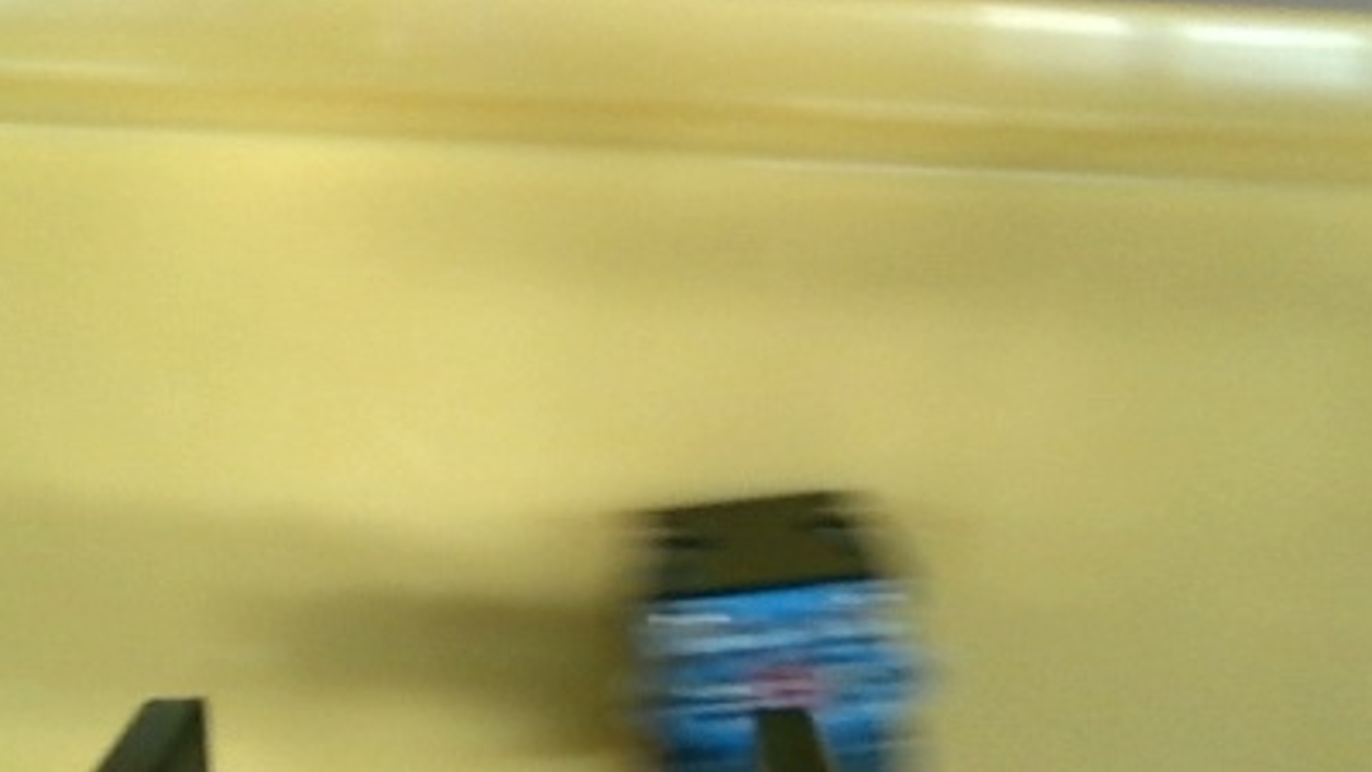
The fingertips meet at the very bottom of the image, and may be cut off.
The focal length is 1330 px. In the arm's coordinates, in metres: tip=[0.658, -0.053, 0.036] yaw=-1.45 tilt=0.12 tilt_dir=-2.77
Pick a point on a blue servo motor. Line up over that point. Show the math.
Blue servo motor: at (766, 657)
Where the gripper would land: (492, 632)
Gap right in the picture: about 0.036 m
Gap up in the picture: about 0.011 m
Picture right, in the arm's axes = (cos(yaw), sin(yaw)) = (cos(-1.45), sin(-1.45)) = (0.121, -0.993)
Picture up, in the arm's axes = (-sin(yaw), cos(yaw)) = (0.993, 0.121)
Move = gap right * picture right + gap up * picture up = 0.036 * (0.121, -0.993) + 0.011 * (0.993, 0.121) = (0.015, -0.034) m
New position = tip + move = (0.658, -0.053) + (0.015, -0.034) = (0.673, -0.087) m
Distance to move = sqrt(0.015^2 + (-0.034)^2) = 0.037 m
Lined up already (within 0.02 m)? 0.037 >= 0.02, so no
